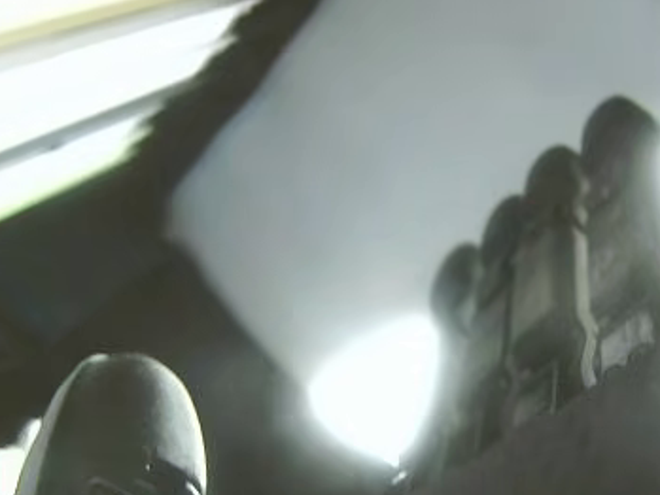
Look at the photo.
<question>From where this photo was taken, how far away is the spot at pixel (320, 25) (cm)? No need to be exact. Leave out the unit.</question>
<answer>44</answer>
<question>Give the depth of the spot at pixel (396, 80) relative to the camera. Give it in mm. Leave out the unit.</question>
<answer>413</answer>
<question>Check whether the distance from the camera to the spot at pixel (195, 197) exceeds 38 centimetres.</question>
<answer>yep</answer>
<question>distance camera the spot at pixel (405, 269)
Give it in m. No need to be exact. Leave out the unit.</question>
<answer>0.47</answer>
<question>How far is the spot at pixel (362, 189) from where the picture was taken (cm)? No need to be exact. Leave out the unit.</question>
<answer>46</answer>
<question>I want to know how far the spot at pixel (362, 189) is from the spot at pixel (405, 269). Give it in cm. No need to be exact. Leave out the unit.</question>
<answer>6</answer>
